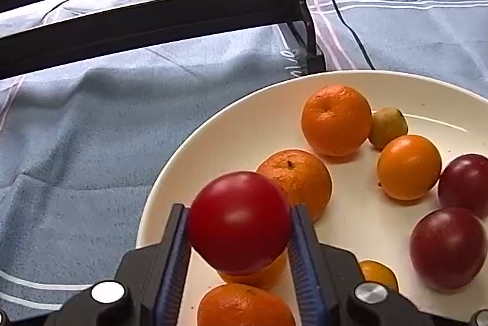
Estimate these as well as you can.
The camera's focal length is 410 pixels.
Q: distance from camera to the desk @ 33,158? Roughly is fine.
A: About 27 cm.
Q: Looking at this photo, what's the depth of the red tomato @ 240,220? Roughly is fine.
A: About 10 cm.
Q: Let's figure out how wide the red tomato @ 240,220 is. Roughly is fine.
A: About 3 cm.
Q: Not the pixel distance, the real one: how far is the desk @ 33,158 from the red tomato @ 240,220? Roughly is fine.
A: About 23 cm.
